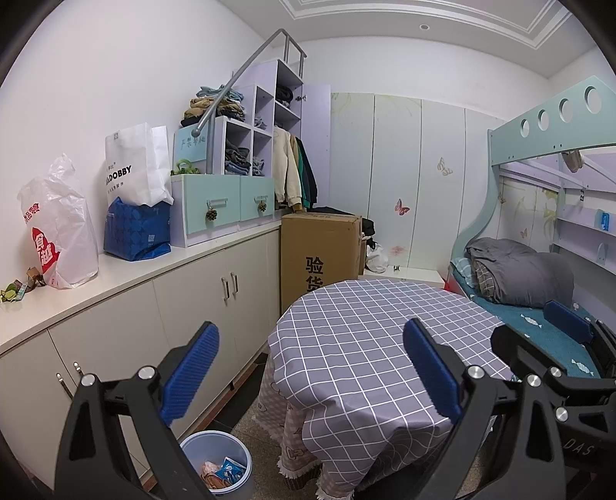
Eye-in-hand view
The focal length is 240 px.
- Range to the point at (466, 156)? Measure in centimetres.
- ~149.2 centimetres
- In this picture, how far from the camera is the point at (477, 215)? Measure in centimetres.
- ~158.0 centimetres
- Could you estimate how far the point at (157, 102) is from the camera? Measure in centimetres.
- ~83.5 centimetres
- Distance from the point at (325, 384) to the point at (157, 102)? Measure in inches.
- ~54.2 inches
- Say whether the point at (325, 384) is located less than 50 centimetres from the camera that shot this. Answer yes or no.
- yes
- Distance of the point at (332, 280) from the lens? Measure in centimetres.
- ~136.6 centimetres
